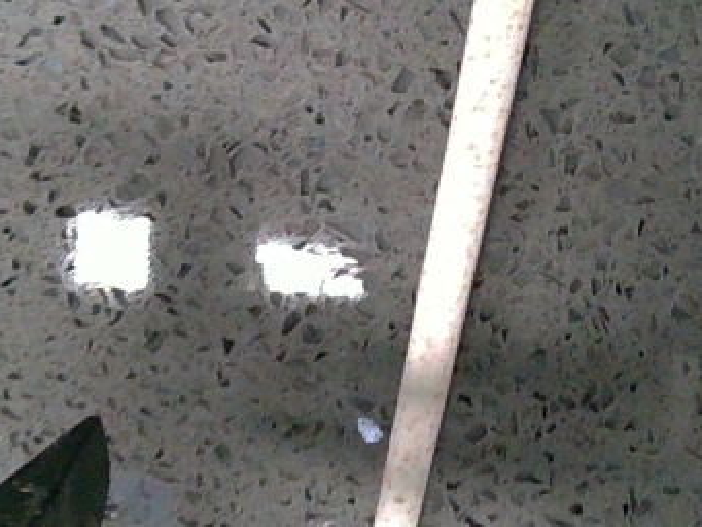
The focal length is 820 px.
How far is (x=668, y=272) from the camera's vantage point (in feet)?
0.339

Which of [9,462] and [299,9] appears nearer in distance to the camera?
[299,9]

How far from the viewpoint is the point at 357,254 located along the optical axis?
0.349ft

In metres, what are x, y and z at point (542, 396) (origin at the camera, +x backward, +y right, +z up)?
(-0.109, 0.026, -0.018)

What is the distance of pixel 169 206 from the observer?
0.107 metres

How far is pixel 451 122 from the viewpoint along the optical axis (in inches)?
3.96

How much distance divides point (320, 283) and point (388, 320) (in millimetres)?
10

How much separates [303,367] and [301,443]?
0.038 ft

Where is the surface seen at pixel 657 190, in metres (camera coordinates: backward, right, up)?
(-0.101, 0.038, 0.009)

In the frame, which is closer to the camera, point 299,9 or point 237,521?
point 299,9

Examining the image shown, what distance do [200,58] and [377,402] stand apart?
51 mm

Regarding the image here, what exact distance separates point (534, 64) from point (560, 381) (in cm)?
4.1

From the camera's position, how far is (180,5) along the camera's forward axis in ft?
0.328

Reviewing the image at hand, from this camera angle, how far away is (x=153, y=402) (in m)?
0.115

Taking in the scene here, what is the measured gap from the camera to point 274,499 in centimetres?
11.7

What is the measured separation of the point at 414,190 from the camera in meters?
0.103

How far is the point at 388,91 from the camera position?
0.329 feet

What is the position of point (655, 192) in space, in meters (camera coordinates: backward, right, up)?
(-0.101, 0.038, 0.009)
